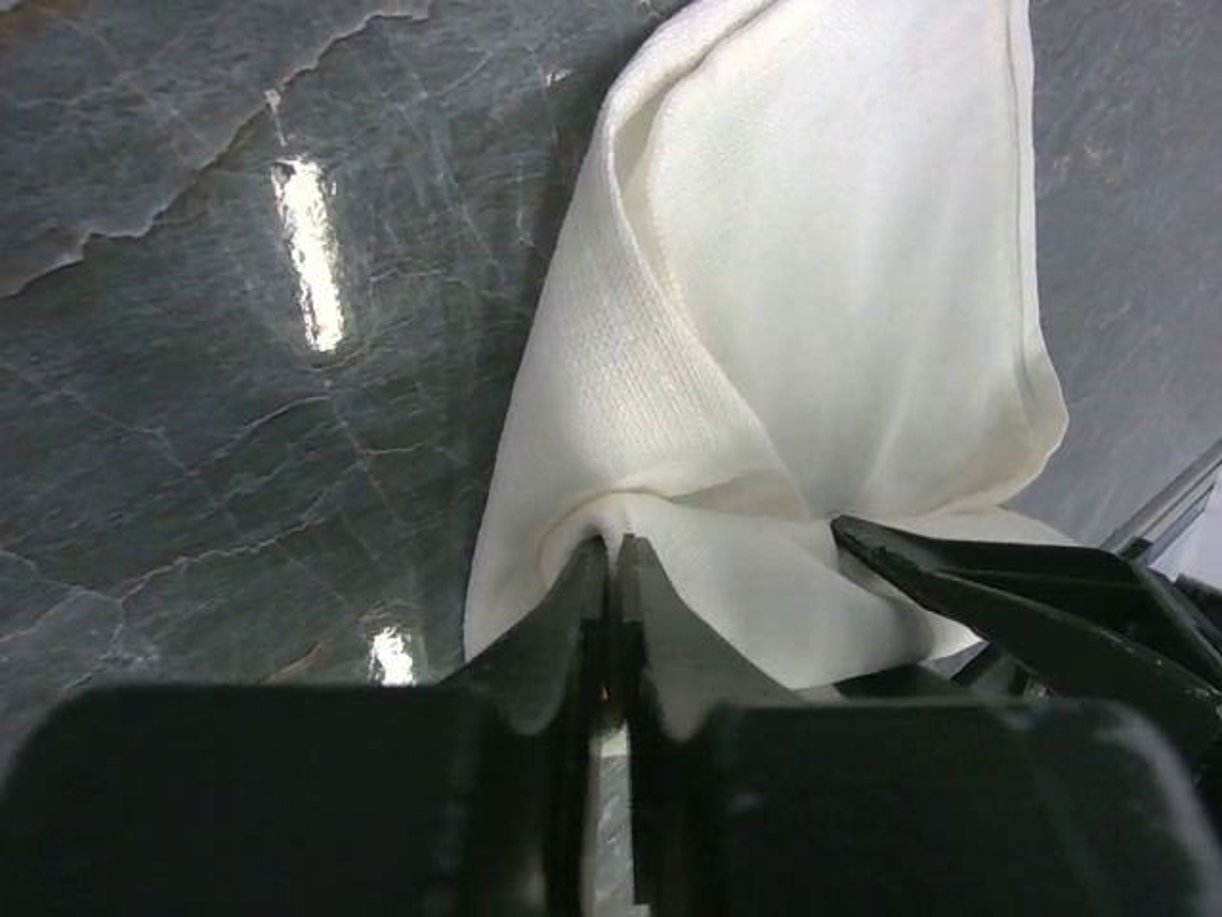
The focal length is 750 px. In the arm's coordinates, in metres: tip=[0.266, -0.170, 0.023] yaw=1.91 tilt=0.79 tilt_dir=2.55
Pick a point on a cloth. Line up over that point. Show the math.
Cloth: at (787, 339)
Where the gripper would land: (561, 521)
Offset right in the picture ≈ 0.069 m
Offset up in the picture ≈ 0.028 m
Picture right, in the arm's axes = (cos(yaw), sin(yaw)) = (cos(1.91), sin(1.91)) = (-0.333, 0.943)
Picture up, in the arm's axes = (-sin(yaw), cos(yaw)) = (-0.943, -0.333)
Move = offset right · picture right + offset up · picture up = 0.069 · (-0.333, 0.943) + 0.028 · (-0.943, -0.333) = (-0.049, 0.056) m
Target = tip + move = (0.266, -0.170) + (-0.049, 0.056) = (0.217, -0.114) m
Distance to move = √((-0.049)² + 0.056²) = 0.074 m
Lined up already (within 0.02 m)? 0.074 ≥ 0.02, so no
